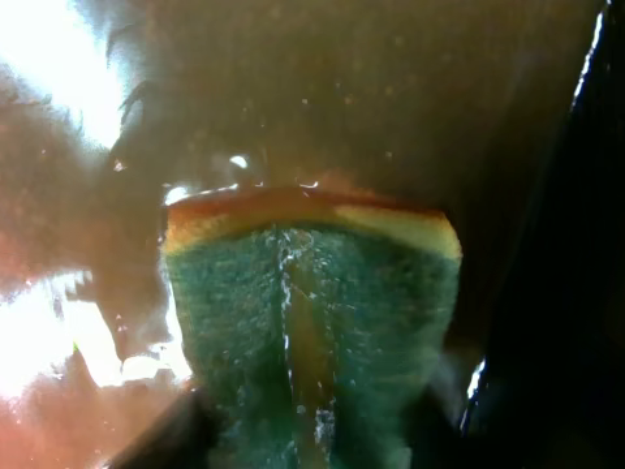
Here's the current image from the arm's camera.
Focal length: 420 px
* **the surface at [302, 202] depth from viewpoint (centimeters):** 9
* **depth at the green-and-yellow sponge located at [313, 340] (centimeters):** 9
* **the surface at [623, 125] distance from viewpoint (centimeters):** 8
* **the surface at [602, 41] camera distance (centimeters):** 9
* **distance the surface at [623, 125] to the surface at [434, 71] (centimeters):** 4
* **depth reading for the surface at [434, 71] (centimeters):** 9
